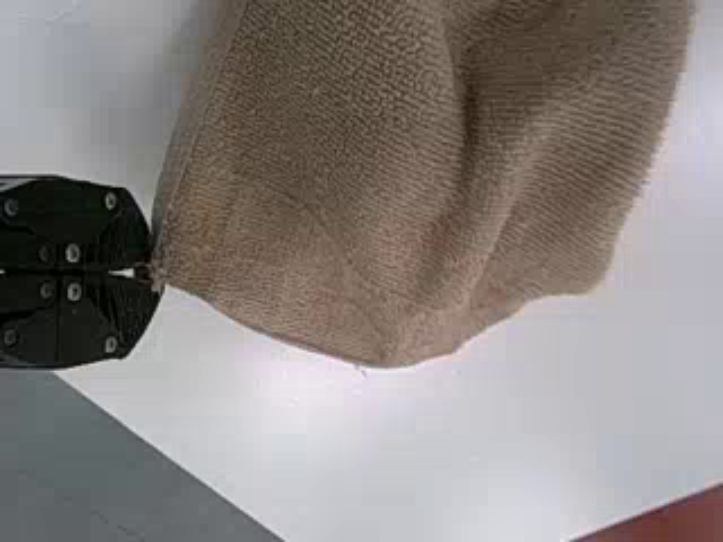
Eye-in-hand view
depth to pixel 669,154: 23.5 cm.
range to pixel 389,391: 29.4 cm.
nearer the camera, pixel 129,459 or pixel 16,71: Pixel 16,71.
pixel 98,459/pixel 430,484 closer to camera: Pixel 430,484.
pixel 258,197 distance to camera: 19.5 cm.
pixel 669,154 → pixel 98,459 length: 169.6 cm.
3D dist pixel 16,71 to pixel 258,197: 10.3 cm.
